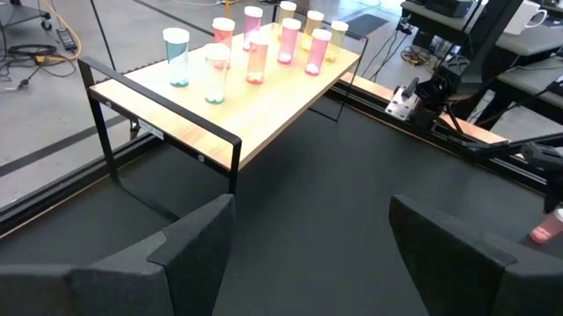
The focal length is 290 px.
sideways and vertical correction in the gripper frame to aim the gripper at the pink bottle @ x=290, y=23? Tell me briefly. You'd move 0.1cm left and 10.3cm up.
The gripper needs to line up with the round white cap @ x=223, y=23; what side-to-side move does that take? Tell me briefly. Around 8.9cm left.
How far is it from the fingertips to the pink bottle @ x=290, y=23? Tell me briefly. Distance is 37.9cm.
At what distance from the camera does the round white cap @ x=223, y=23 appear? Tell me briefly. Depth: 36.7cm.
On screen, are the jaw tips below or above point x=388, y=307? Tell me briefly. The jaw tips appear above point x=388, y=307 in the image.
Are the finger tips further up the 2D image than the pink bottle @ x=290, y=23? No.
